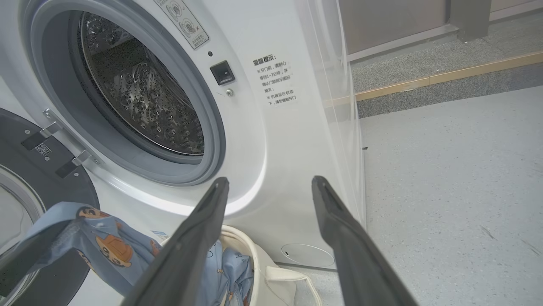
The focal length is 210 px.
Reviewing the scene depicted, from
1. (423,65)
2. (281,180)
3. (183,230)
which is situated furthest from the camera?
(423,65)

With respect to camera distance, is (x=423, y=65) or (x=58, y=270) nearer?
(x=58, y=270)

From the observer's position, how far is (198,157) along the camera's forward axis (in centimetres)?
42.7

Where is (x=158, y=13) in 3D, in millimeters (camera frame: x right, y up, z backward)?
(-108, 137, -200)

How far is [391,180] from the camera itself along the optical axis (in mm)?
588

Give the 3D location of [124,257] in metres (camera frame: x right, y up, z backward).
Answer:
(-0.149, -0.108, -0.211)

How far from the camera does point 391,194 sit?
0.556m

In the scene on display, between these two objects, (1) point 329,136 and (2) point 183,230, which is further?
(1) point 329,136

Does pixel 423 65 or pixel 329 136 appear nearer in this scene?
pixel 329 136

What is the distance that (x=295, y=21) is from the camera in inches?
6.26

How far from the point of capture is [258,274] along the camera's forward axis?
30.8 cm

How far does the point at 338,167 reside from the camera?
24.6 cm

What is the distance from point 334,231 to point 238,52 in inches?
6.69

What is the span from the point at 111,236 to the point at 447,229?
23.65 inches

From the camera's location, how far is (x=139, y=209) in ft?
1.768

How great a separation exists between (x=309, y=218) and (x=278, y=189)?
7.6 centimetres

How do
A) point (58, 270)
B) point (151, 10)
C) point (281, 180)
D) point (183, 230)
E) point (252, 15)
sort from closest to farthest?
1. point (183, 230)
2. point (252, 15)
3. point (151, 10)
4. point (281, 180)
5. point (58, 270)

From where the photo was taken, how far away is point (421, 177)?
0.559m

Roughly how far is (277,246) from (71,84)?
0.490 metres

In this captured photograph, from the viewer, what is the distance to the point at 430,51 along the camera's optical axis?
806 mm

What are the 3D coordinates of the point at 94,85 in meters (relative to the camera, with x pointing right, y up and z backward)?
(-0.344, 0.133, -0.401)

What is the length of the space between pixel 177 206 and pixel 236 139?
286 mm

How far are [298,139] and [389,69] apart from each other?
2.676ft
